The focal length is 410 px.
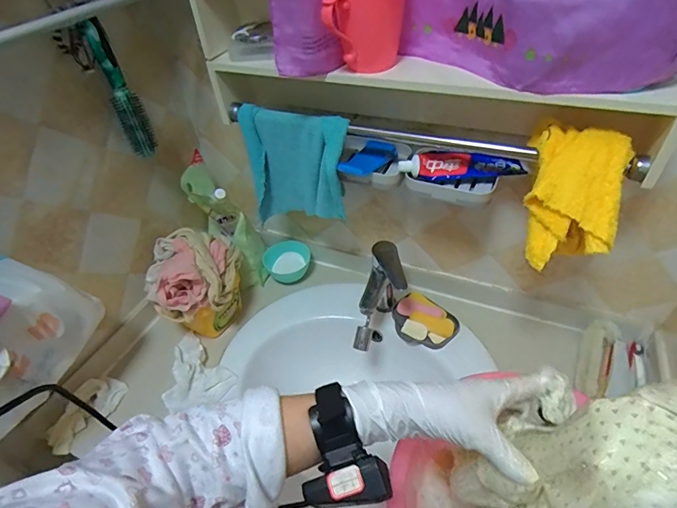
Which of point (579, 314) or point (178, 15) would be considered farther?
point (579, 314)

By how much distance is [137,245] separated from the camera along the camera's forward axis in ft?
2.521

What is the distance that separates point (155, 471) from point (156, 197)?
560 mm

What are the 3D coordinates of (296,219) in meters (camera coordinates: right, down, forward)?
(-0.098, -0.080, 0.952)

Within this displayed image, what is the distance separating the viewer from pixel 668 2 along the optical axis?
364mm

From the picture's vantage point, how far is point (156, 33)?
62.6 centimetres

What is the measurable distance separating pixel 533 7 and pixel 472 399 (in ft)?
1.232

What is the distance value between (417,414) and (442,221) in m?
0.469

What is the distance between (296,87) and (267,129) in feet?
0.559

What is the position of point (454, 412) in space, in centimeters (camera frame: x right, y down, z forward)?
(9.7, 13.2, 34.4)

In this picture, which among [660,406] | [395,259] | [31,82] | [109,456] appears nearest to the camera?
[660,406]

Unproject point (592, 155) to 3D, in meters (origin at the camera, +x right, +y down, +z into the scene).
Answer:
(0.278, -0.108, 0.453)

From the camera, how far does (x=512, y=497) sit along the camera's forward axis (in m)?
0.340

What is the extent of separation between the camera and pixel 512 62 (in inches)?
17.58

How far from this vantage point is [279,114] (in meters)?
0.630

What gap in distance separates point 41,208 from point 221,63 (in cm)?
33.2

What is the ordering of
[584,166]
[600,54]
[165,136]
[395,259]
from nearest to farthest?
[600,54], [584,166], [395,259], [165,136]

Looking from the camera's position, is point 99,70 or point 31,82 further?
point 99,70

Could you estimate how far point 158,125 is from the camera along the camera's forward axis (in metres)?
0.768

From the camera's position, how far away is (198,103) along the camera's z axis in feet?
2.583

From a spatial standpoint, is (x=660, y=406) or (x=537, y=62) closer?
(x=660, y=406)

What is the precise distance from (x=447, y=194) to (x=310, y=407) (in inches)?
14.56

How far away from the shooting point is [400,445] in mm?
528
